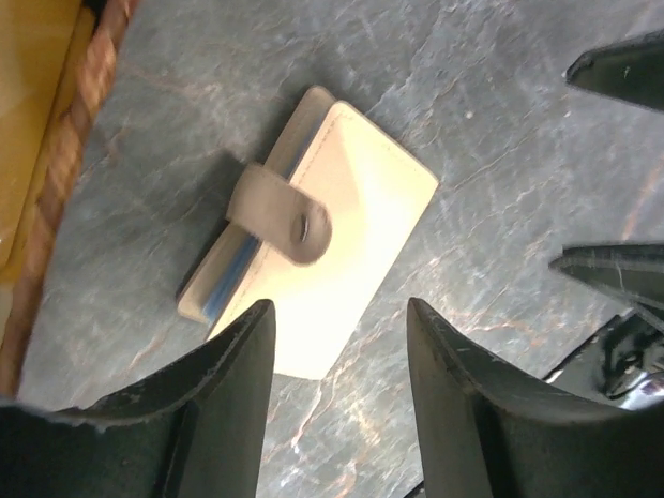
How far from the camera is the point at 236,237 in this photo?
6.80 inches

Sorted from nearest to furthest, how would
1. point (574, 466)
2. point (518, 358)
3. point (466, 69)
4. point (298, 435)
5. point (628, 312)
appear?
point (574, 466) → point (466, 69) → point (298, 435) → point (518, 358) → point (628, 312)

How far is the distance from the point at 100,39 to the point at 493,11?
19.2 cm

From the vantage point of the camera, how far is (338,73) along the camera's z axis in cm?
18.6

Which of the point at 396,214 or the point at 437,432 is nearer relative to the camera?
the point at 437,432

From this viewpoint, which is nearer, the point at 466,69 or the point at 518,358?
the point at 466,69

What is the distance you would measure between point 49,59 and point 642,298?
185mm

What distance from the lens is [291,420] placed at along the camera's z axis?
235mm

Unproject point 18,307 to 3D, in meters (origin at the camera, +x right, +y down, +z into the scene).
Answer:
(-0.059, 0.011, 0.089)

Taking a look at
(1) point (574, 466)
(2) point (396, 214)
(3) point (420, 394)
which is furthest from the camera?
(2) point (396, 214)

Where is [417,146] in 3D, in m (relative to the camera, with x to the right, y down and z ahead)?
(0.040, -0.048, 0.217)

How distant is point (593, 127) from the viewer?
0.917ft

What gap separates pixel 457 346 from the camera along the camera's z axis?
99mm

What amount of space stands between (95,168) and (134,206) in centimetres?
1.7

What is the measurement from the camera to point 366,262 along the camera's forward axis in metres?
0.196

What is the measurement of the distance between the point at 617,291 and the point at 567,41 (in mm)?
169

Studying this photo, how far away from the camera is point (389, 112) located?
8.03 inches

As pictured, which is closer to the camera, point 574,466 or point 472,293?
point 574,466

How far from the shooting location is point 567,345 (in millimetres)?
349

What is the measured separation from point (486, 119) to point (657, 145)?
0.178 m

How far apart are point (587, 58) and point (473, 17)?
0.226 feet

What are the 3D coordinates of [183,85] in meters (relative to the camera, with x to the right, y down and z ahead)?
(-0.051, -0.056, 0.160)

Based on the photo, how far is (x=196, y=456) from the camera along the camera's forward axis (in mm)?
69
